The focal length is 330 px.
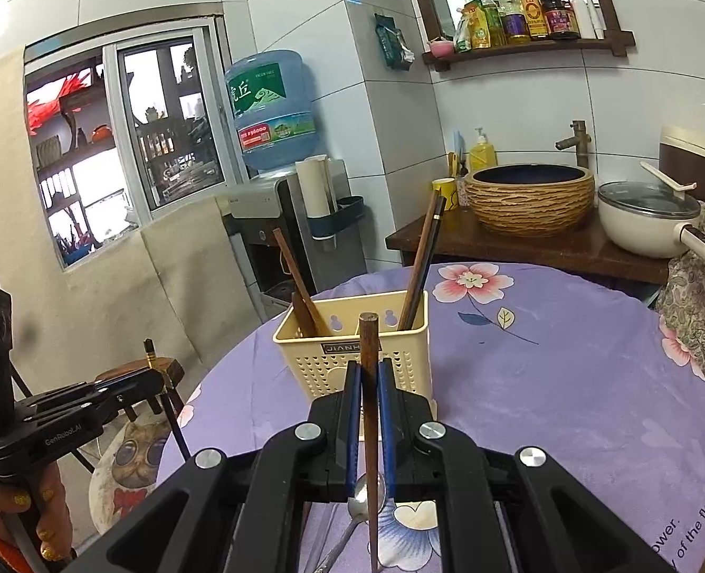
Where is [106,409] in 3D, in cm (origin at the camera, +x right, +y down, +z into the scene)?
(-14.8, 7.3, 14.2)

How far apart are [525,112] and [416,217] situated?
555mm

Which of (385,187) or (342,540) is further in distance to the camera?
(385,187)

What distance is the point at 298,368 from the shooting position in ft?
1.00

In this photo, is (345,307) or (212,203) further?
(212,203)

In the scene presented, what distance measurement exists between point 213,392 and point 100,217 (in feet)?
2.80

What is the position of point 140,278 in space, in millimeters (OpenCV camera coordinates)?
(-700, -27, 906)

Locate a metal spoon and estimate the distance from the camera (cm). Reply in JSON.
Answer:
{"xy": [358, 505], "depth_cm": 26.4}

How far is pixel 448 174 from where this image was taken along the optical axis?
1.20m

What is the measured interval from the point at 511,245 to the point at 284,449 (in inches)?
30.74

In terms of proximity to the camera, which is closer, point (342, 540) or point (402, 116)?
point (342, 540)

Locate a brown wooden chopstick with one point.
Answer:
[369, 351]

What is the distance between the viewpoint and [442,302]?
562 millimetres

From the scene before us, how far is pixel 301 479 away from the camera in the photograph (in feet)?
0.21

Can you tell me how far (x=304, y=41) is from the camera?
86.5cm

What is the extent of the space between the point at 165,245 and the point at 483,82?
4.071 ft

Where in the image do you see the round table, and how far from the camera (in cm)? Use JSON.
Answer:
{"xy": [555, 377], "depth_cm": 33.7}

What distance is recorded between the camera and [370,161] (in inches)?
37.63

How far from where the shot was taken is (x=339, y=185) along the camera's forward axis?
3.385 ft

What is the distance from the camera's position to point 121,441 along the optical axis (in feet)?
1.74
